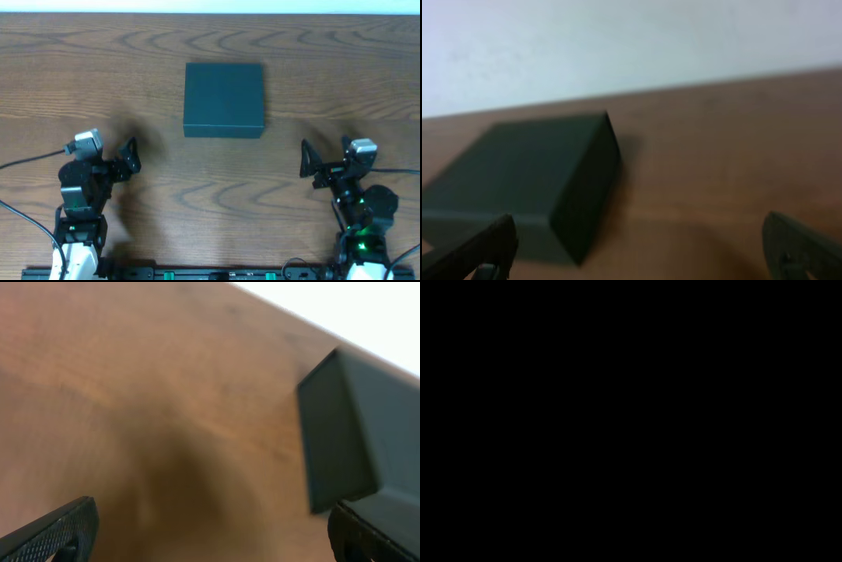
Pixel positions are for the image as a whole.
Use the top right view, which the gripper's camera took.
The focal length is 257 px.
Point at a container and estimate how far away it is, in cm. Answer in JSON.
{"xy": [520, 176], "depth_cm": 27.9}
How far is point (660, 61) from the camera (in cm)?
56.2
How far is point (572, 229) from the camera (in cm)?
25.2
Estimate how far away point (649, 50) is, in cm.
55.5
